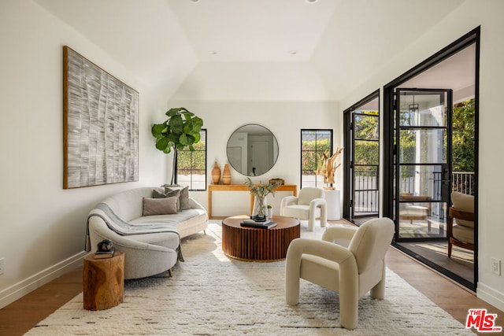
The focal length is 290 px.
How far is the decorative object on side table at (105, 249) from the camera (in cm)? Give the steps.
Edge pixels: (94, 252), (115, 252)
Actual size ≈ 17.4 cm
Size in pixels = 115 − 94 = 21 px
Depth = focal length × actual size / size in pixels = 290 × 17.4 / 21 = 240.3 cm
